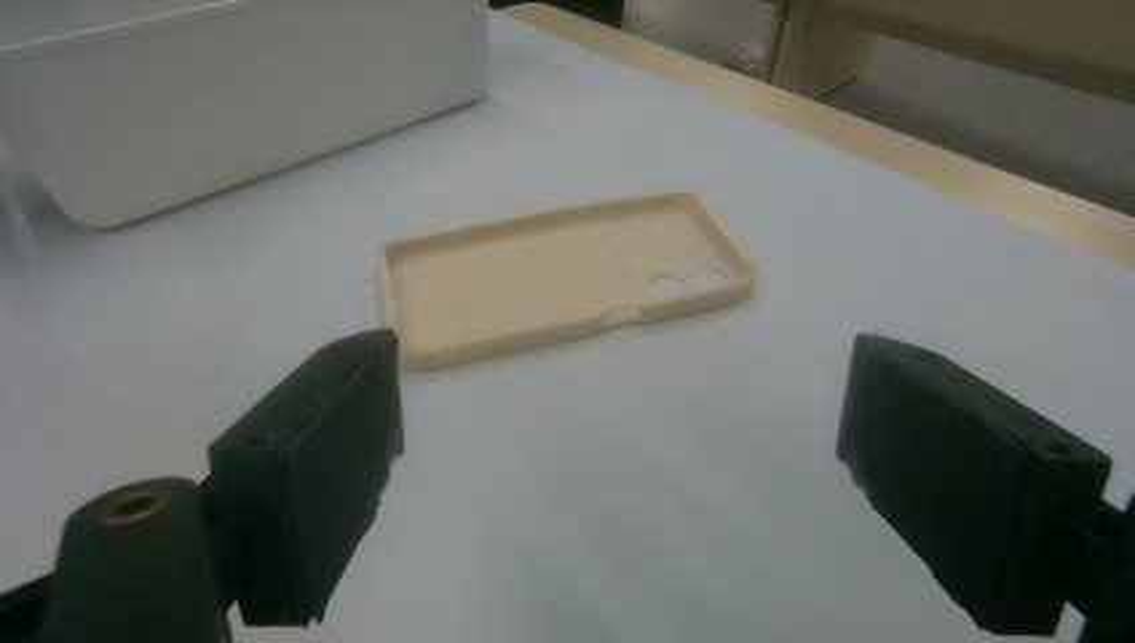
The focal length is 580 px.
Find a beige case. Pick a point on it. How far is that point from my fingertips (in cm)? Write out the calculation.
Where the fingertips would meet: at (612, 355), depth: about 11.2 cm
Beige case: at (515, 285), depth: about 27.4 cm
Forward = object depth - fingertip depth = 27.4 - 11.2 = 16.2 cm
Right of the fingertips: about -3.3 cm
Down from the fingertips: about -2.3 cm
Total distance = sqrt(forward^2 + right^2 + down^2) = sqrt(16.2^2 + (-3.3)^2 + (-2.3)^2) = 16.7 cm
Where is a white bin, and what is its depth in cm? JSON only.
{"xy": [172, 97], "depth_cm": 28.8}
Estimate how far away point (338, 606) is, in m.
0.174
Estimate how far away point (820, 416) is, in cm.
22.1
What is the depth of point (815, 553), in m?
0.184
